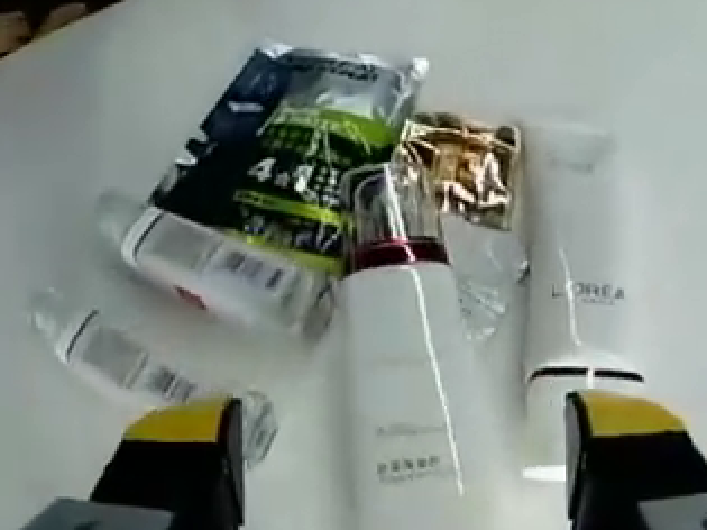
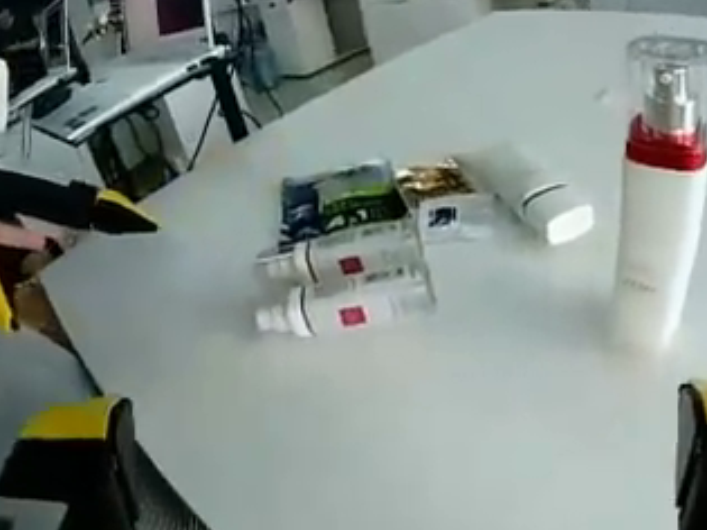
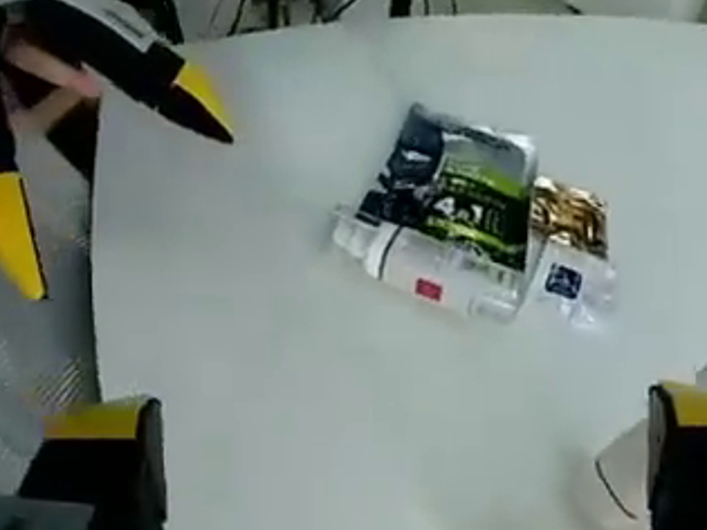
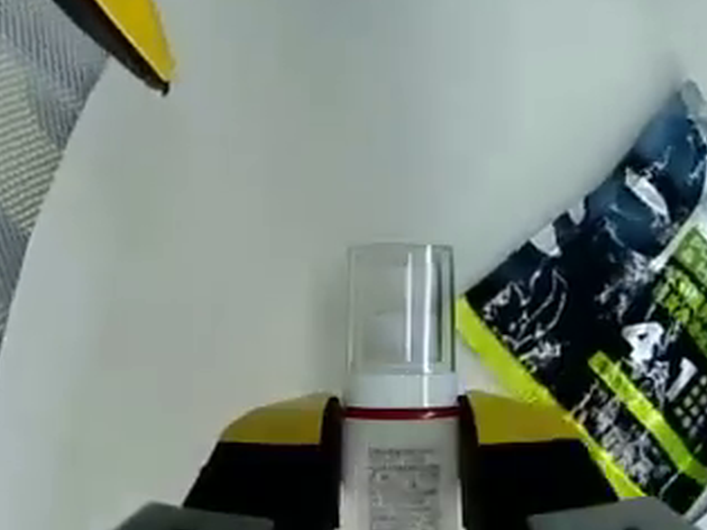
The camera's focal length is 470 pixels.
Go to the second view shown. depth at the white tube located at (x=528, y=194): 13 inches
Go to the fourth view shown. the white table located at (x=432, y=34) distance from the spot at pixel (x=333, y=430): 6 inches
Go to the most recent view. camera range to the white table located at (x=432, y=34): 7 inches
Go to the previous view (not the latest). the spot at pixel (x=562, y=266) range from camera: 12 inches
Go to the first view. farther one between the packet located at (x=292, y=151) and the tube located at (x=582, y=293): The packet
